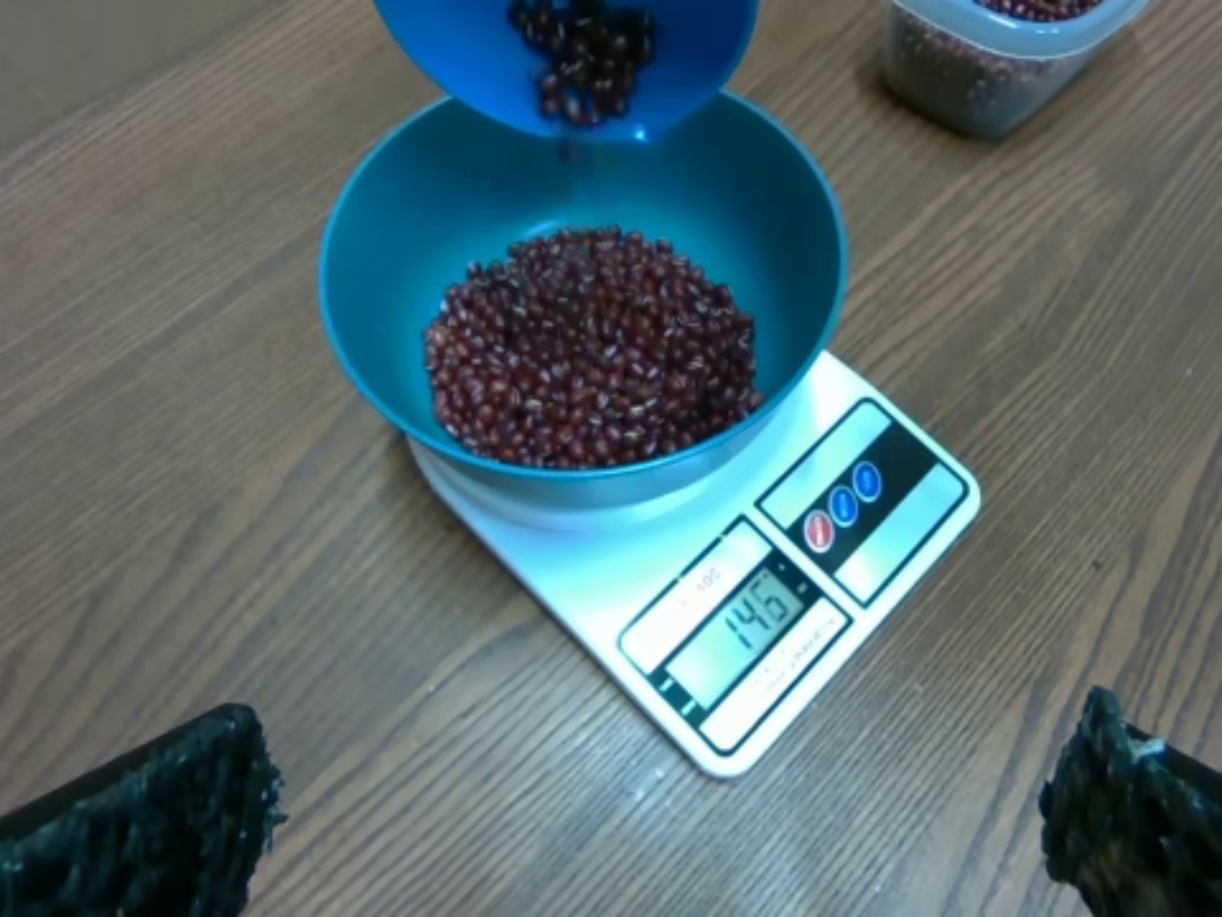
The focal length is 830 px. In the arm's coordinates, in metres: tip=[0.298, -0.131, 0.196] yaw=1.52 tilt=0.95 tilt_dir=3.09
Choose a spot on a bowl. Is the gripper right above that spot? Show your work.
Bowl: at (467, 187)
Going straight down, the gripper lands at: (676, 852)
Offset right in the picture ~ -0.081 m
Offset up in the picture ~ 0.225 m
Picture right, in the arm's axes = (cos(yaw), sin(yaw)) = (cos(1.52), sin(1.52)) = (0.051, 0.999)
Picture up, in the arm's axes = (-sin(yaw), cos(yaw)) = (-0.999, 0.051)
Move = offset right * picture right + offset up * picture up = -0.081 * (0.051, 0.999) + 0.225 * (-0.999, 0.051) = (-0.229, -0.069) m
New position = tip + move = (0.298, -0.131) + (-0.229, -0.069) = (0.069, -0.200) m
Length of the move = sqrt((-0.229)**2 + (-0.069)**2) = 0.239 m
Lined up (within 0.02 m)? 0.239 >= 0.02, so no
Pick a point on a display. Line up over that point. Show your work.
Display: at (762, 607)
Going straight down, the gripper lands at: (676, 852)
Offset right in the picture ~ 0.031 m
Offset up in the picture ~ 0.080 m
Picture right, in the arm's axes = (cos(yaw), sin(yaw)) = (cos(1.52), sin(1.52)) = (0.051, 0.999)
Picture up, in the arm's axes = (-sin(yaw), cos(yaw)) = (-0.999, 0.051)
Move = offset right * picture right + offset up * picture up = 0.031 * (0.051, 0.999) + 0.080 * (-0.999, 0.051) = (-0.078, 0.035) m
New position = tip + move = (0.298, -0.131) + (-0.078, 0.035) = (0.220, -0.096) m
Length of the move = sqrt((-0.078)**2 + 0.035**2) = 0.085 m
Lined up before moving (within 0.02 m)? 0.085 >= 0.02, so no
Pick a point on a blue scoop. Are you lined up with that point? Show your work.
Blue scoop: at (701, 49)
Going straight down, the gripper lands at: (676, 852)
Offset right in the picture ~ 0.006 m
Offset up in the picture ~ 0.177 m
Picture right, in the arm's axes = (cos(yaw), sin(yaw)) = (cos(1.52), sin(1.52)) = (0.051, 0.999)
Picture up, in the arm's axes = (-sin(yaw), cos(yaw)) = (-0.999, 0.051)
Move = offset right * picture right + offset up * picture up = 0.006 * (0.051, 0.999) + 0.177 * (-0.999, 0.051) = (-0.177, 0.015) m
New position = tip + move = (0.298, -0.131) + (-0.177, 0.015) = (0.121, -0.116) m
Length of the move = sqrt((-0.177)**2 + 0.015**2) = 0.178 m
Lined up (within 0.02 m)? 0.178 >= 0.02, so no
